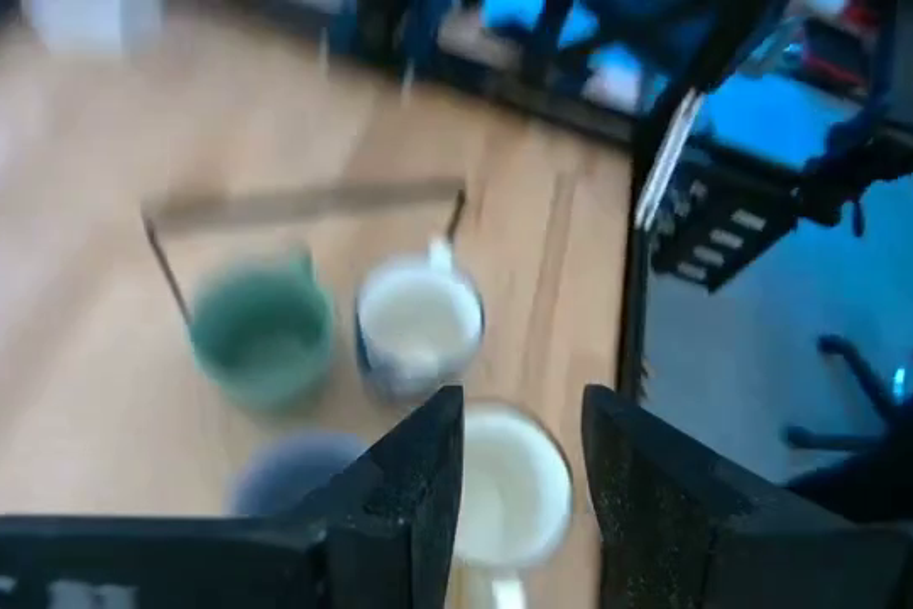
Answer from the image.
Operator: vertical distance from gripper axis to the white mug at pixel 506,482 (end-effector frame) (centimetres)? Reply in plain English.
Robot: About 21.9 cm down.
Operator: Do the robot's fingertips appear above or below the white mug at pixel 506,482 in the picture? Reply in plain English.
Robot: In the picture, the robot's fingertips are above the white mug at pixel 506,482.
